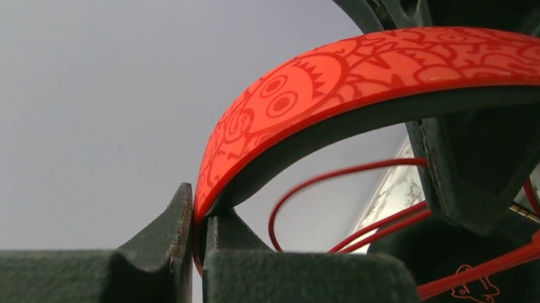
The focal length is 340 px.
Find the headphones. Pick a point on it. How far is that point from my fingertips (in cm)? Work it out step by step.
Where the fingertips would meet: at (204, 191), depth: about 14.9 cm
Headphones: at (382, 78), depth: about 7.8 cm
Ahead = object depth - fingertip depth = 7.8 - 14.9 = -7.1 cm
Right of the fingertips: about 4.5 cm
Down from the fingertips: about -3.5 cm
Total distance = sqrt(ahead^2 + right^2 + down^2) = sqrt((-7.1)^2 + 4.5^2 + (-3.5)^2) = 9.1 cm
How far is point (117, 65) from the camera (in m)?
0.58
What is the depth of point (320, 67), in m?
0.09
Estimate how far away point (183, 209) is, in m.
0.11
